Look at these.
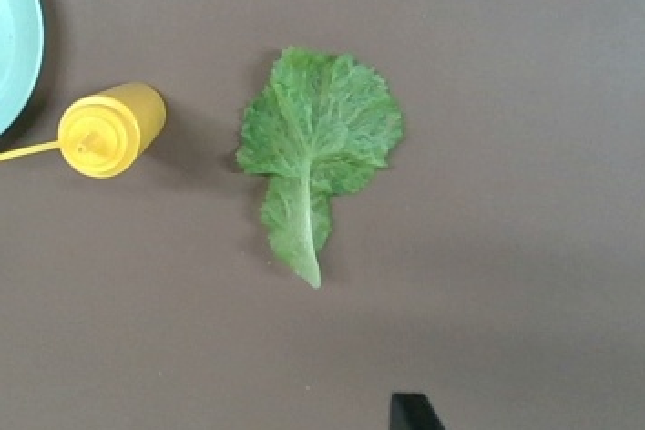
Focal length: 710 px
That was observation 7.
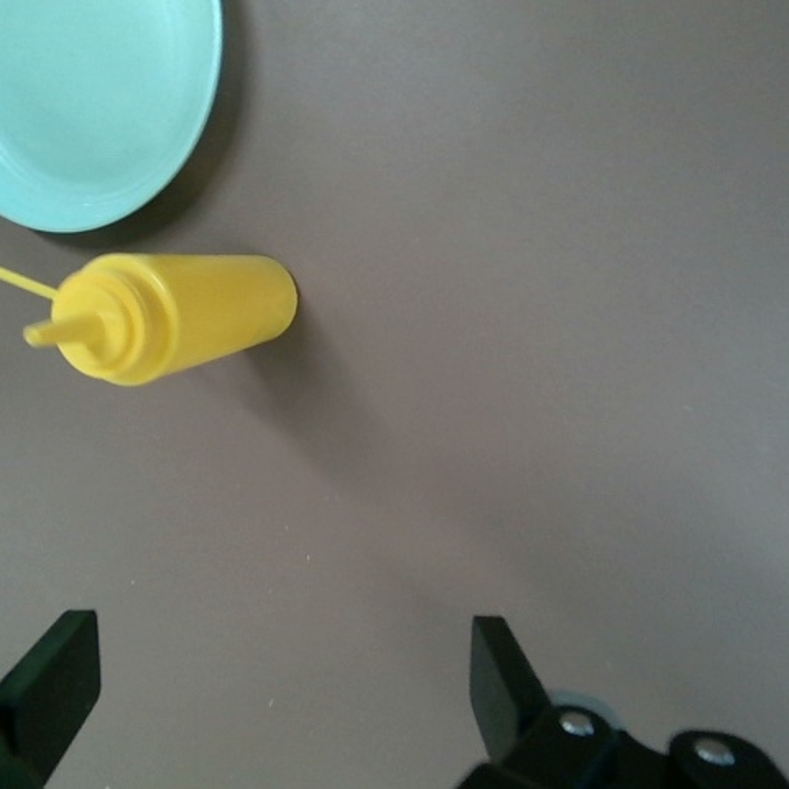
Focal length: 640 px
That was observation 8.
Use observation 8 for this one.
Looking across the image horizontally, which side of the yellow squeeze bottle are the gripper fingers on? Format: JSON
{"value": "right"}
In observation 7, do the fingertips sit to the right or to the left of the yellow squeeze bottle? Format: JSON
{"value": "right"}
